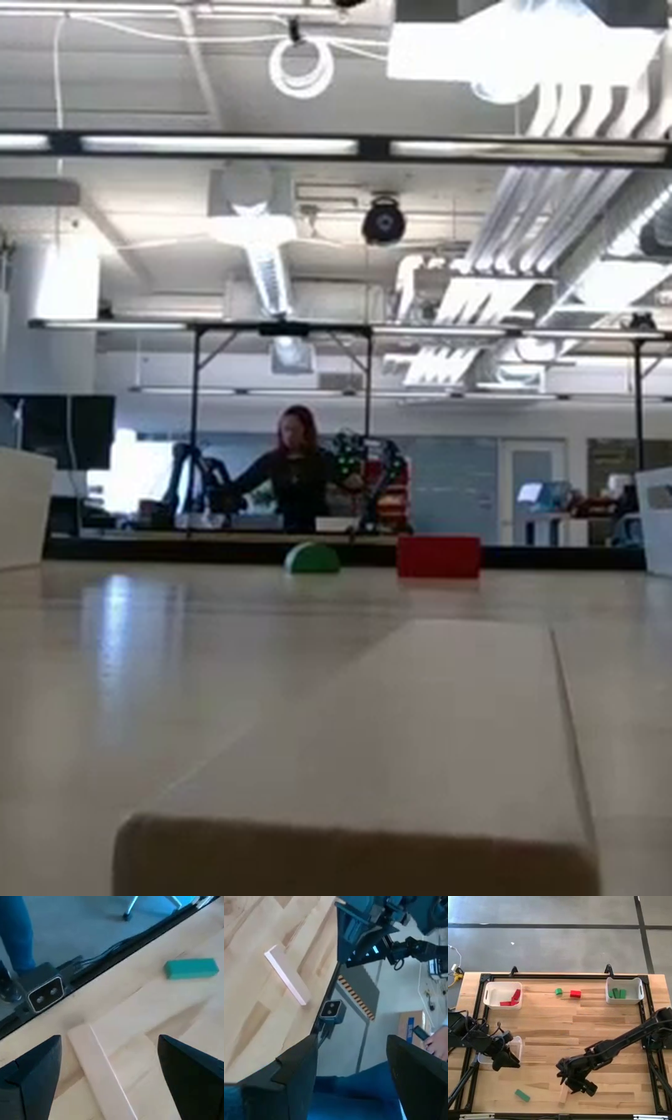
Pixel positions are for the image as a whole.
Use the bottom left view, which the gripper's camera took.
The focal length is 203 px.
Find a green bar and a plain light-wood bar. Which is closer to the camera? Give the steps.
Green bar: pixel (191, 968), depth ~ 28.8 cm
Plain light-wood bar: pixel (101, 1070), depth ~ 22.3 cm
Compare the depths: 22.3 < 28.8
Closer to the camera: plain light-wood bar
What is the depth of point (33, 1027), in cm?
25.1
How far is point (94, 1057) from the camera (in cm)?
22.7
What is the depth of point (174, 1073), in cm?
8.9
